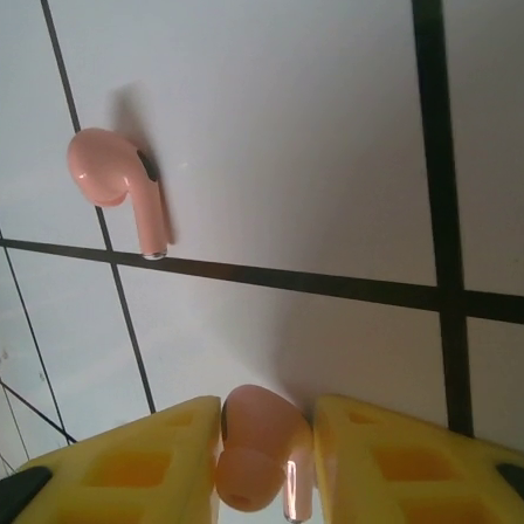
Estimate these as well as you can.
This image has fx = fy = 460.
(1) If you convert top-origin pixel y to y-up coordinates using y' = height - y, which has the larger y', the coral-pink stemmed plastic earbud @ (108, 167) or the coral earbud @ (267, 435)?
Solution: the coral-pink stemmed plastic earbud
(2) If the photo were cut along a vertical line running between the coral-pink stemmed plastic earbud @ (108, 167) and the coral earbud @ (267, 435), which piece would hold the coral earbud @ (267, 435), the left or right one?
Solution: right
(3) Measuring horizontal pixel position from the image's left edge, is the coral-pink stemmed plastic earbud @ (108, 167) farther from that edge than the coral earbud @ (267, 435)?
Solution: no
